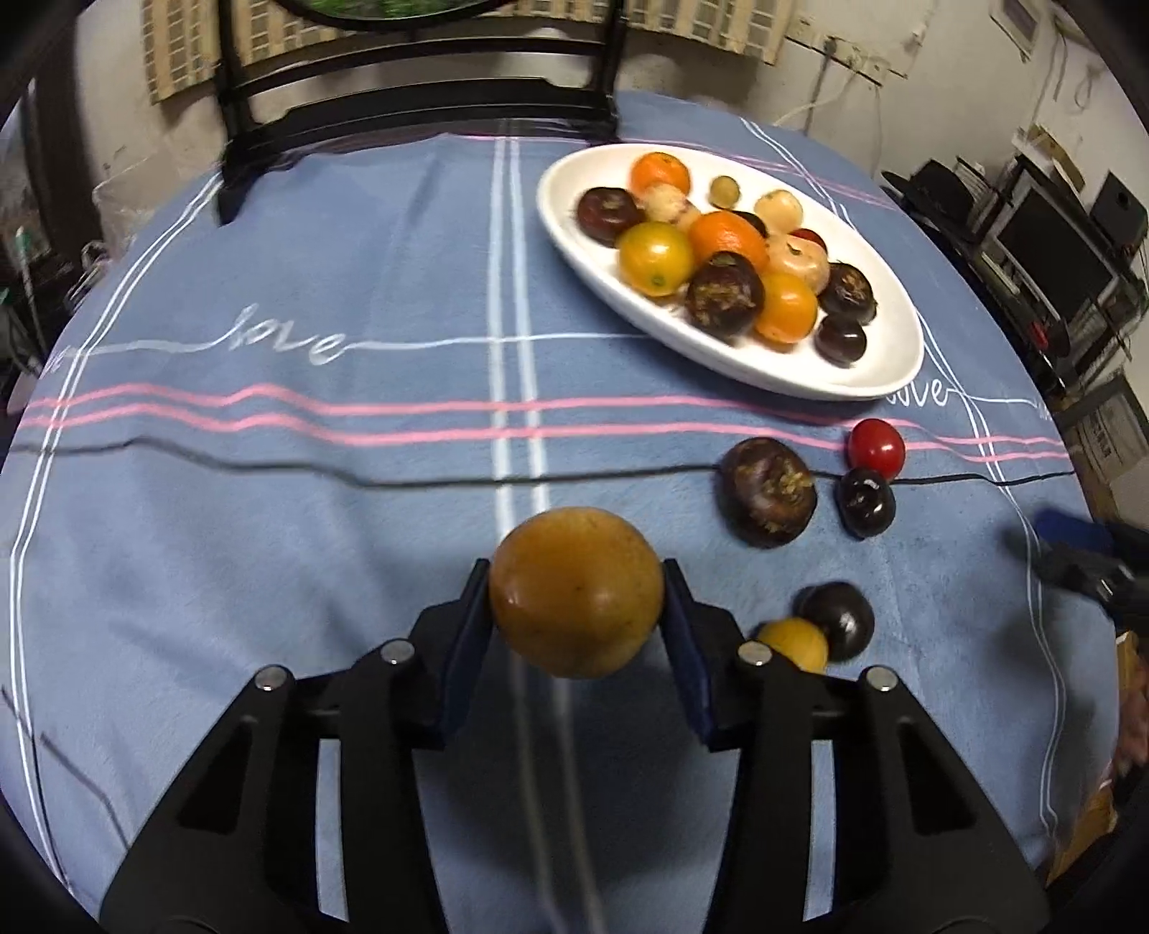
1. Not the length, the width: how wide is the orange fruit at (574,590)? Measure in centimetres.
About 4.3 centimetres
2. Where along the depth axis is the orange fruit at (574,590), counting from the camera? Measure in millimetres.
About 96 millimetres
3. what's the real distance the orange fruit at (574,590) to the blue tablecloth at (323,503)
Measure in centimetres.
About 10.4 centimetres
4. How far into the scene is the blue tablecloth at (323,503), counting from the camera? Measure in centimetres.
About 14.3 centimetres
